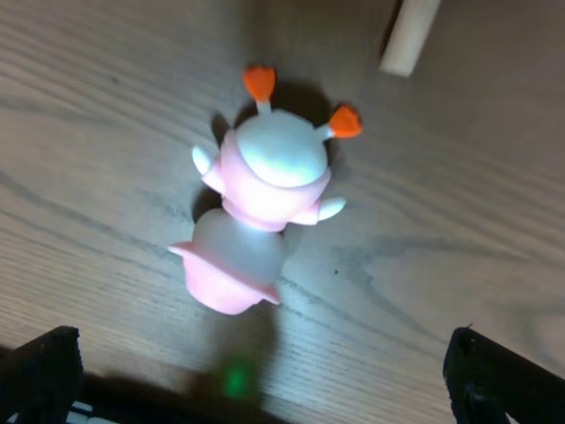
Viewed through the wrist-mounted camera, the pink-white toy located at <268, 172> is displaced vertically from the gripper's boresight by 1.4 cm up.
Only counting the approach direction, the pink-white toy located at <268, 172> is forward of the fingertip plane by 8.9 cm.
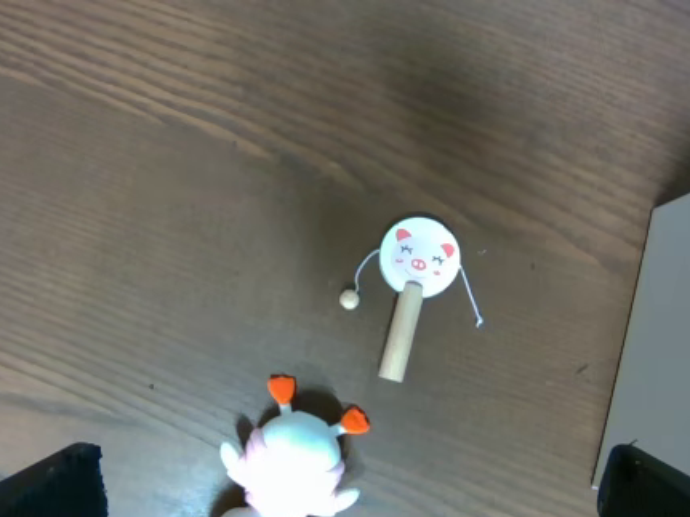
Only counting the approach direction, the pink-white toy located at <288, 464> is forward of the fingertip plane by 13.0 cm.
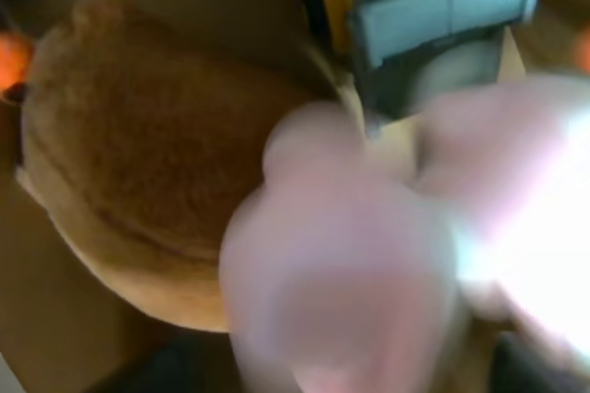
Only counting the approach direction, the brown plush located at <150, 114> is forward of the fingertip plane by 5.0 cm.
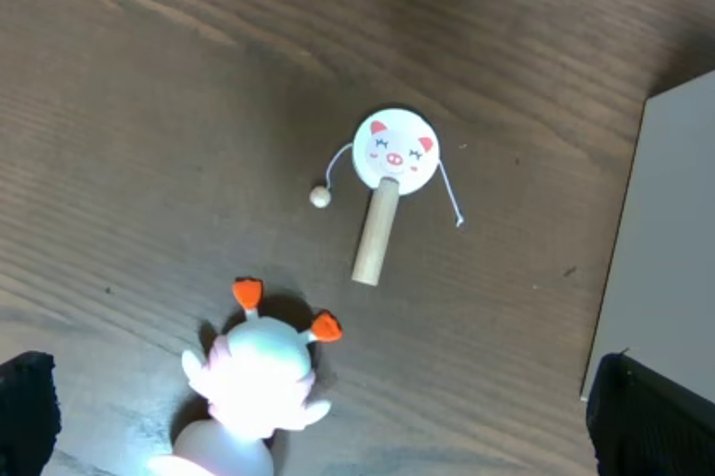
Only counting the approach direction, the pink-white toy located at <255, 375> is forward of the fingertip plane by 13.0 cm.
